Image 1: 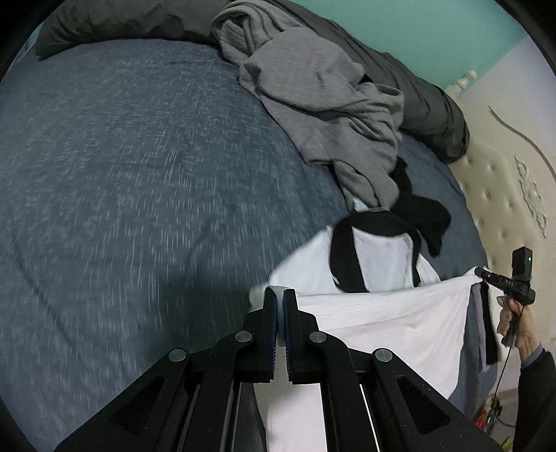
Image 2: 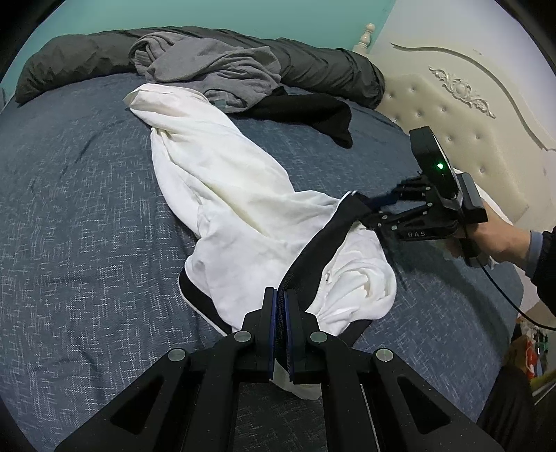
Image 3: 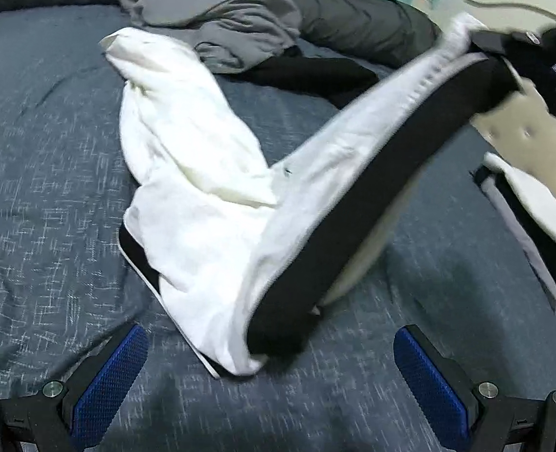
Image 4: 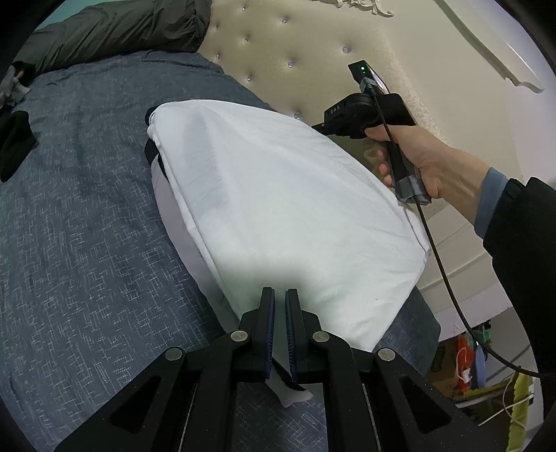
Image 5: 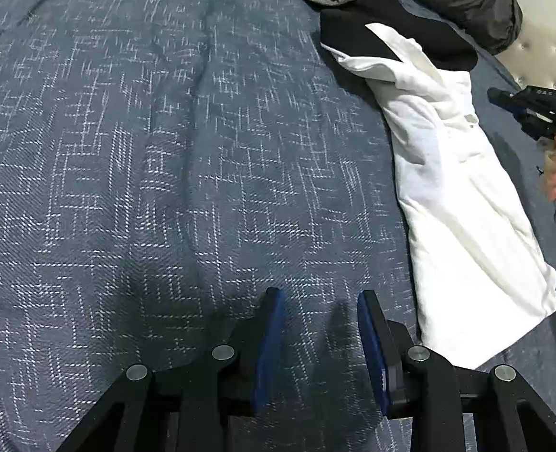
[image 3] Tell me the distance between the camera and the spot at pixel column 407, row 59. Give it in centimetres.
That's 86.0 cm.
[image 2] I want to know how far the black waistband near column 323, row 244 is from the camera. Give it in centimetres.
Depth: 17.5 cm.
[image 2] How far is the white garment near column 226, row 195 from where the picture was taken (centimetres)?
The depth is 17.7 cm.
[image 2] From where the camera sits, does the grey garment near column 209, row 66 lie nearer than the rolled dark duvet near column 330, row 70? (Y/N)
Y
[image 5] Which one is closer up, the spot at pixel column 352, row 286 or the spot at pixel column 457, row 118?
Looks like the spot at pixel column 352, row 286.
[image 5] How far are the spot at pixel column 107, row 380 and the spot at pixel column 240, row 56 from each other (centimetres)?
roughly 22.0 cm
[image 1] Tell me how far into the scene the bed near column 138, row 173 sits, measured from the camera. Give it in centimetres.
Its depth is about 18.4 cm.
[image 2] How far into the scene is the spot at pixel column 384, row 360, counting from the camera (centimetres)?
Around 6.1 cm.
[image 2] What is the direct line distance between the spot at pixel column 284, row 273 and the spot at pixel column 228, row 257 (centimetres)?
I get 4.3 cm.
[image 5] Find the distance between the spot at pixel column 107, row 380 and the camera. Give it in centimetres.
9.6 cm or so.
